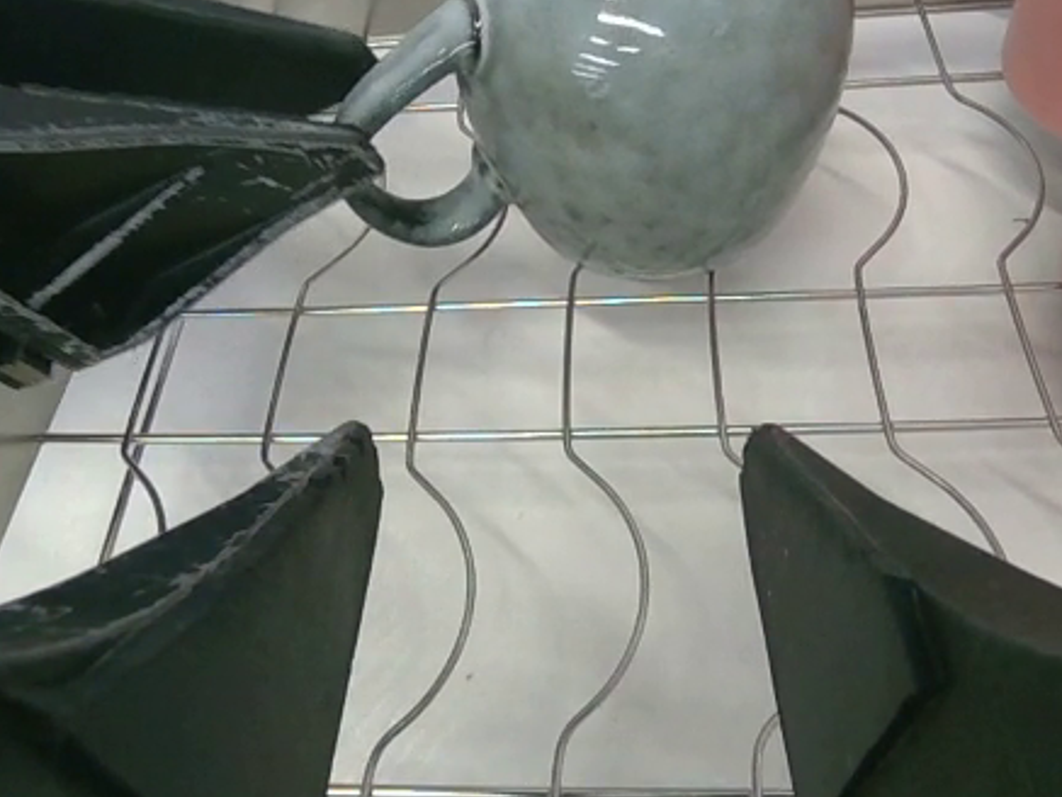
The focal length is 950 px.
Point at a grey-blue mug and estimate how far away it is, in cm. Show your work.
Position in the image: (645, 23)
Edge pixels: (423, 19), (841, 83)
Span in the image = √((841 − 423)² + (83 − 19)²) = 423 px
Real span ≈ 9.5 cm
Depth = focal length × real span ÷ span in the image = 950 × 9.5 ÷ 423 = 21.3 cm
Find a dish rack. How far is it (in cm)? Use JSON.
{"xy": [557, 739], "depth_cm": 24.2}
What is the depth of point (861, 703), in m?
0.090
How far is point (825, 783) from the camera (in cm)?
10.2
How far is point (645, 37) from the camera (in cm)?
19.4
